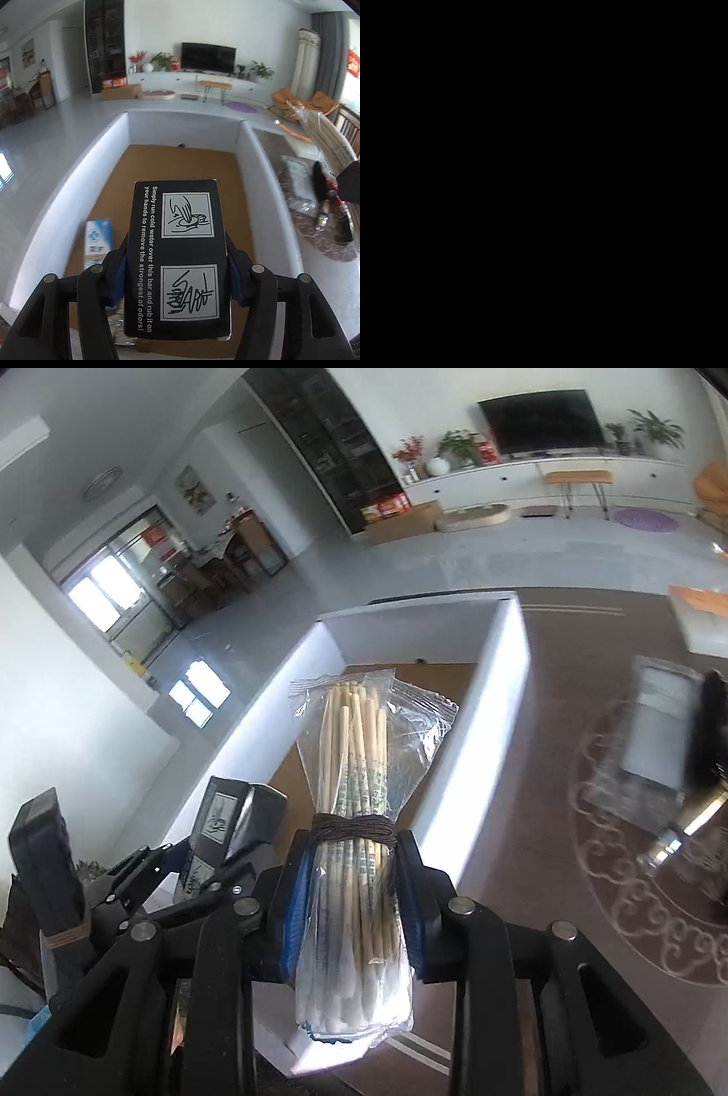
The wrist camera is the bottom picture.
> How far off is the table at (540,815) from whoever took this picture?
27.9 cm.
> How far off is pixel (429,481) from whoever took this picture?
233.9 cm.
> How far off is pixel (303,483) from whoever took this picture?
361.8 cm.
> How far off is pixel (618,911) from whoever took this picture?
18.9 cm.
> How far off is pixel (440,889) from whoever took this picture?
8.6 cm.
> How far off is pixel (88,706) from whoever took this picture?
146.1 cm.
